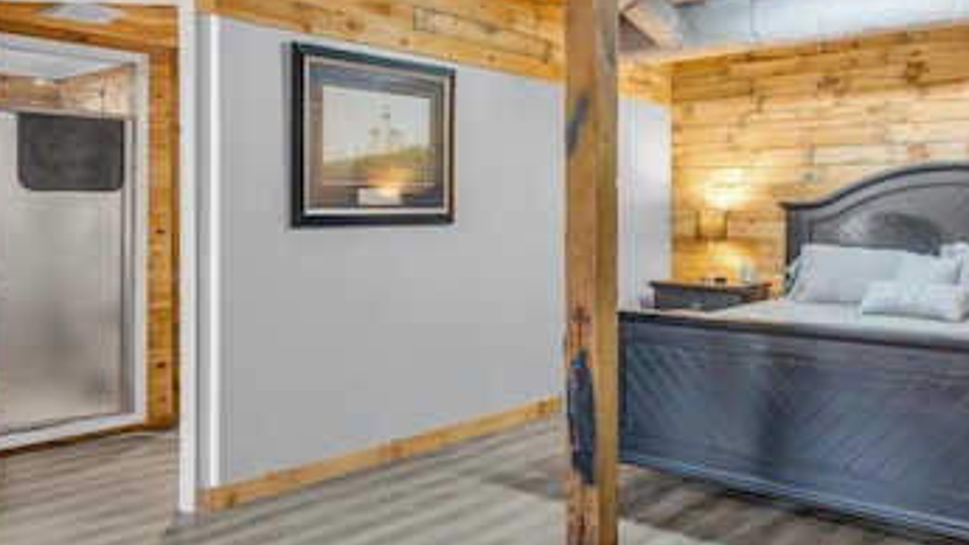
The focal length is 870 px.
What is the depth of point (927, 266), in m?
4.855
